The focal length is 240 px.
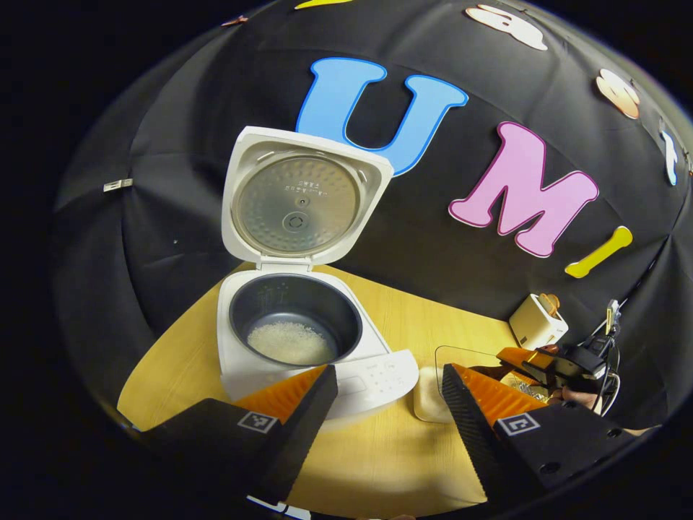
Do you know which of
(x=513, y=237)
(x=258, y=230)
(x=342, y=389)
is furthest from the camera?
(x=513, y=237)

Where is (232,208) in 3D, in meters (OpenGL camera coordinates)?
(-0.169, 0.084, -0.302)

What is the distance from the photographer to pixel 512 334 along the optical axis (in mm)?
647

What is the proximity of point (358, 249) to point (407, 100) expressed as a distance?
440 millimetres

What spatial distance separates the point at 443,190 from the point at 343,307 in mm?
351

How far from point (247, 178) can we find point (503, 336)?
2.875 feet

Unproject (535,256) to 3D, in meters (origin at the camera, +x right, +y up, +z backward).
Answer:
(0.520, 0.017, -0.486)

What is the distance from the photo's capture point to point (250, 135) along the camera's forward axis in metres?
0.228

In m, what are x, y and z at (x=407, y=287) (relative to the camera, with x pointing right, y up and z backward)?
(0.185, -0.097, -0.682)

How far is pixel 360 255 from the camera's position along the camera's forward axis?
0.639m

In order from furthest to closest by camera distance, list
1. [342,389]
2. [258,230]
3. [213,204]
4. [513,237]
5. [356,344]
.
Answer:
[213,204] > [513,237] > [258,230] > [356,344] > [342,389]

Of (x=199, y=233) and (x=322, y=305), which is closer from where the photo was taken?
(x=322, y=305)

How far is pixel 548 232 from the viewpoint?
0.429 metres

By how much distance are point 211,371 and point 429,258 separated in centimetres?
59.5

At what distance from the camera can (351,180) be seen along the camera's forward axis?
0.334 metres

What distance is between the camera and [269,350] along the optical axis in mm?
360

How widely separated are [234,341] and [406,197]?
1.498 ft

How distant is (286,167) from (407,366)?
327 mm

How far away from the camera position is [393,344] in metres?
0.507

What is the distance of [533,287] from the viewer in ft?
1.830

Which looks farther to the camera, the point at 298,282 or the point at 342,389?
the point at 298,282

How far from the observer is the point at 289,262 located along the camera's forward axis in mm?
415

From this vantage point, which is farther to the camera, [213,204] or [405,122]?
[213,204]
